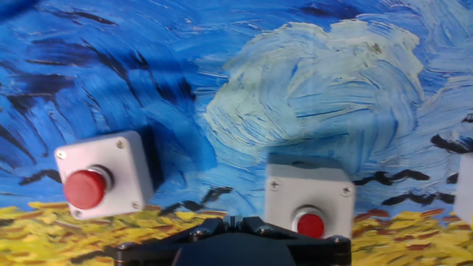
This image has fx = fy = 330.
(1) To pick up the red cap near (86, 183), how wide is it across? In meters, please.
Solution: A grasp on the red cap near (86, 183) requires a jaw opening of about 0.034 m.
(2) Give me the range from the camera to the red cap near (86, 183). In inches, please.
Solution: In camera coordinates, the red cap near (86, 183) has a depth of 11.0 in.
